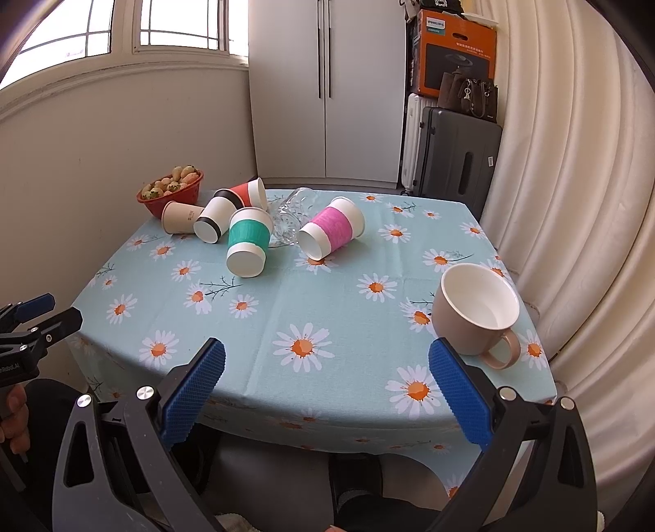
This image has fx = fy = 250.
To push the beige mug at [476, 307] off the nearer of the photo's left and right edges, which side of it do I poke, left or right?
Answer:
left
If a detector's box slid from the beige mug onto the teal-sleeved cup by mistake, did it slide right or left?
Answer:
left
